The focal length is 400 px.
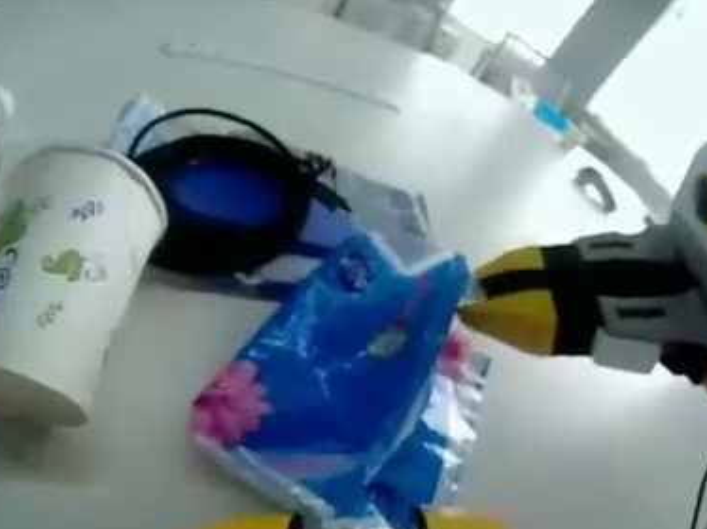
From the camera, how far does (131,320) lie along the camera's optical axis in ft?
0.494

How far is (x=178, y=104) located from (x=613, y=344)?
333mm

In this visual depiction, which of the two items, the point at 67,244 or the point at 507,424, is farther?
the point at 507,424

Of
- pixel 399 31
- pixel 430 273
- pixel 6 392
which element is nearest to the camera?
pixel 6 392

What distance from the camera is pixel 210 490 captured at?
0.119 metres

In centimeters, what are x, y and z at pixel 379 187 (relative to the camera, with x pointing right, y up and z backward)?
(1.8, 5.6, -28.6)

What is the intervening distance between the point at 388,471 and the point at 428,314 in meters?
0.067

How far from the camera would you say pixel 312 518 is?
12.6cm

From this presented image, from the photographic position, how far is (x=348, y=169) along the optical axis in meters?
0.315

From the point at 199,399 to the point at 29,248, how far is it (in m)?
0.079

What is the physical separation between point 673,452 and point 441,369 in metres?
0.331

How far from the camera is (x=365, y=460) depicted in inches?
4.98

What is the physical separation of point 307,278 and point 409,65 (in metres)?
0.724

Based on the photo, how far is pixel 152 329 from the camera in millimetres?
152

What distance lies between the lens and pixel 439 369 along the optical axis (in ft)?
0.622

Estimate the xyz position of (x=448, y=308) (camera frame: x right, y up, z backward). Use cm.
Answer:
(4.1, -1.8, -16.9)

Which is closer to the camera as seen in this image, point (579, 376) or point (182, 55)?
point (579, 376)

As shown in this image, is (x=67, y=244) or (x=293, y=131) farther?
(x=293, y=131)

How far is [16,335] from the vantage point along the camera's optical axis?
0.075 m

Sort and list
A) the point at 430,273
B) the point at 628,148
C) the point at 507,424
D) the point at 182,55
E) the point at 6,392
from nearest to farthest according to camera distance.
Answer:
the point at 6,392
the point at 430,273
the point at 507,424
the point at 182,55
the point at 628,148

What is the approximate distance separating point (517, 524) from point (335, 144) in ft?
1.013

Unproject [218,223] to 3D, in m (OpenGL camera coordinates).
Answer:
(-0.066, 0.022, -0.190)

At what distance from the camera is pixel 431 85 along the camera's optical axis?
2.289 ft
